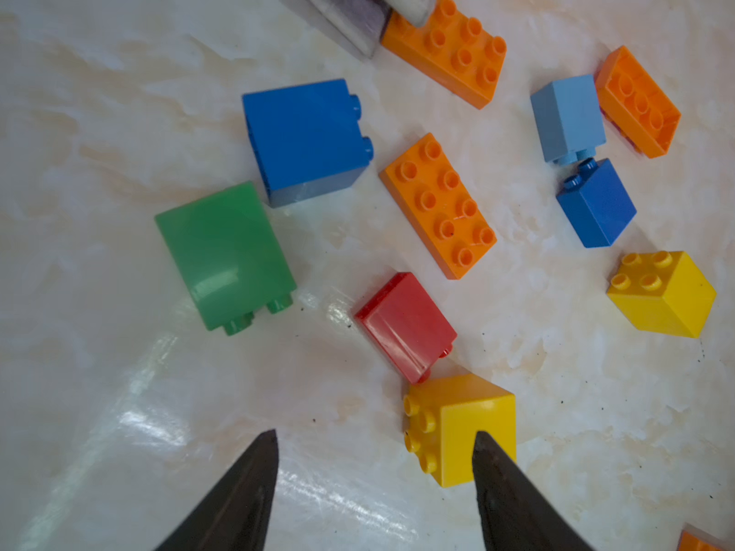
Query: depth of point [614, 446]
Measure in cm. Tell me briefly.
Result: Point [614, 446] is at a depth of 20.0 centimeters.
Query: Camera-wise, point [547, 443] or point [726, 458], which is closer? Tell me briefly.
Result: Checking point [547, 443] against point [726, 458], the one with less depth is point [547, 443].
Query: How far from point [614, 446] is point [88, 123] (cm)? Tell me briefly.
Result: The distance separating point [88, 123] and point [614, 446] is roughly 32.3 centimeters.
